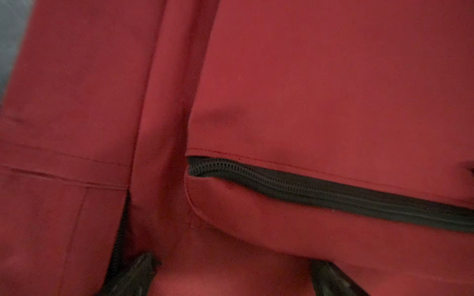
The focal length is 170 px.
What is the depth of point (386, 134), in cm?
8.8
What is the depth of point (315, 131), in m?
0.089
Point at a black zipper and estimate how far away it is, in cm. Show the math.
Pixel: (285, 186)
Edges: (328, 208), (333, 182)
Size in the image = √((333 − 328)² + (208 − 182)²) = 26 px
Physical size ≈ 1.3 cm
Distance = focal length × physical size / size in the image = 170 × 1.3 / 26 = 8.5 cm
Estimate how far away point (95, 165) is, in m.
0.073
